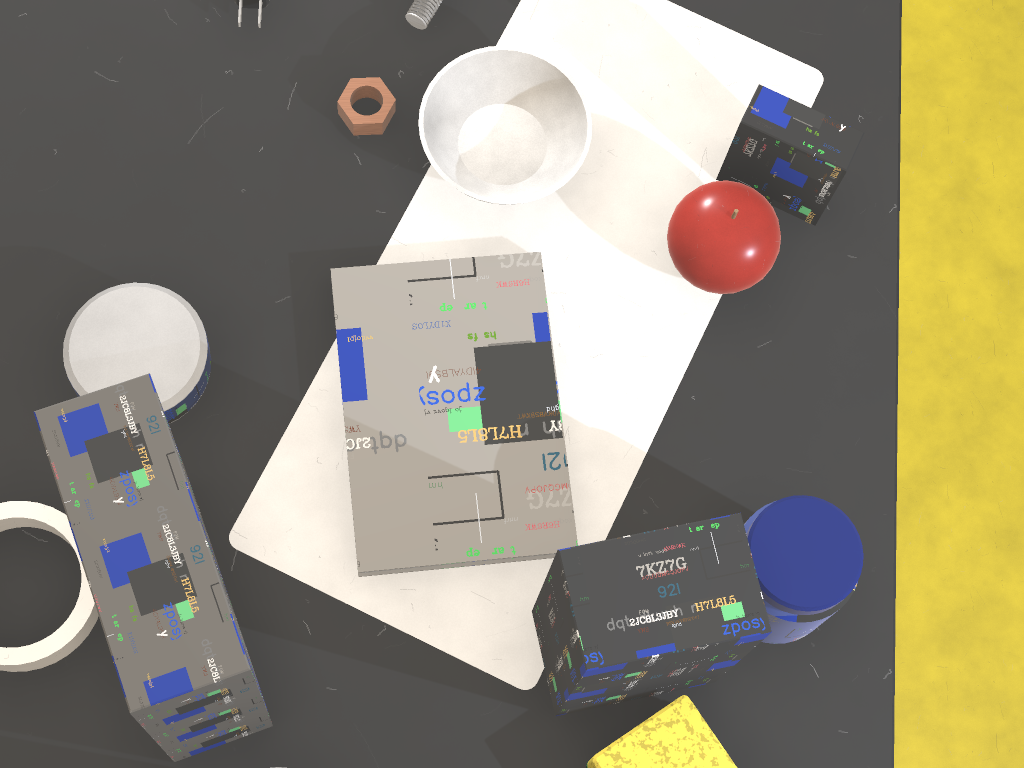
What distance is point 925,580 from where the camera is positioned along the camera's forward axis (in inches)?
80.31

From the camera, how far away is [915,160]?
7.195ft

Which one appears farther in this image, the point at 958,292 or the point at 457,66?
the point at 958,292

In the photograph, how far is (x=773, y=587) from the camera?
40.65 inches

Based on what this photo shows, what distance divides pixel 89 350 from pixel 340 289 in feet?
0.512

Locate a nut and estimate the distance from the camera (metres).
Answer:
(366, 91), 1.202 metres

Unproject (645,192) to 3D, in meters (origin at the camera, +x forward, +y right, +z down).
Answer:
(1.203, 0.086, -0.123)

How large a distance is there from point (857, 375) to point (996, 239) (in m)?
1.064

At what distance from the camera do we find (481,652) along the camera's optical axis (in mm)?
1106

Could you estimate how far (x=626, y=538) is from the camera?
3.148 feet

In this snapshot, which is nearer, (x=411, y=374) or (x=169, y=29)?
(x=411, y=374)

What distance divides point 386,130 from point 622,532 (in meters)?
0.301

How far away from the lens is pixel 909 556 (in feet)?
6.715

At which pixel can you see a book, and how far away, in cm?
[451, 414], 113.5 cm

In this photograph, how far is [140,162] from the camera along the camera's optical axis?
118.5 cm

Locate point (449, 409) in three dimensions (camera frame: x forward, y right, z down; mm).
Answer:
(1135, -38, 15)

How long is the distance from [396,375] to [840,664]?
31.8 cm

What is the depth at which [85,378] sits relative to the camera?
1.104m
